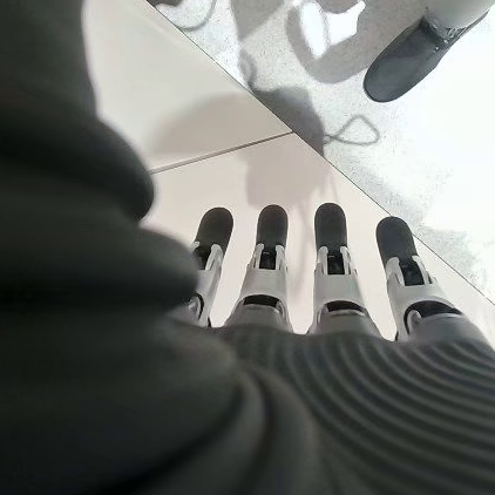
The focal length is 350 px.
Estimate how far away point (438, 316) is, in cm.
8.4
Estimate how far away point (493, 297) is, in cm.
54.5
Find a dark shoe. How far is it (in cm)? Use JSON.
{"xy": [412, 56], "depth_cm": 46.0}
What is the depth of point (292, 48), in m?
0.520
